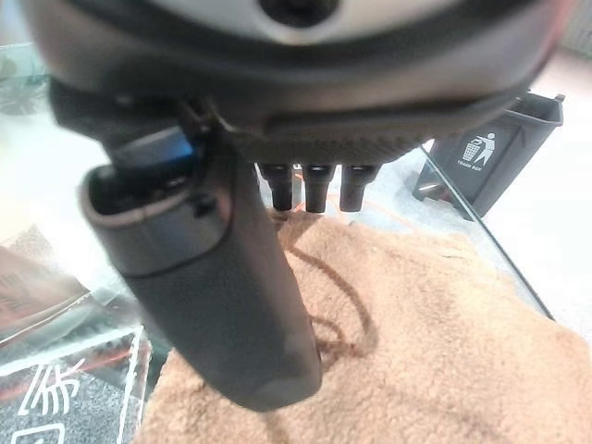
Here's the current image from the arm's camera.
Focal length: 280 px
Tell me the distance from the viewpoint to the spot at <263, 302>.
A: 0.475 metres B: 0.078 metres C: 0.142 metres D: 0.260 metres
B: 0.078 metres
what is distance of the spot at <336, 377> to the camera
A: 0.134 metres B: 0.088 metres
A: 0.134 metres
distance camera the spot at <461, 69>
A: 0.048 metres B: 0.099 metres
A: 0.048 metres
